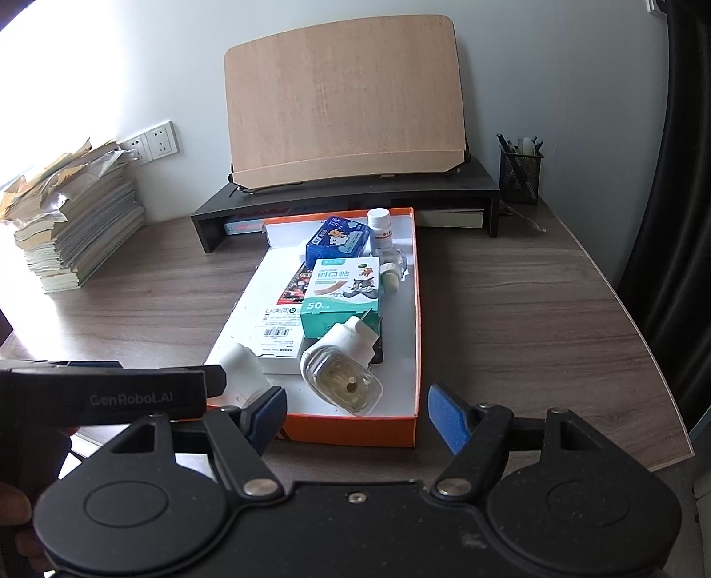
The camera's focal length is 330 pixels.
distance from camera to point <483, 119>:
53.2cm
distance camera to point <281, 197>:
48.8cm
camera-to-point <434, 538> distance:
4.4cm
point <389, 62> distance to camera:
40.7cm
point <287, 236> depth from viewpoint:
50.5cm
point <486, 331> distance from viewpoint:
32.6cm
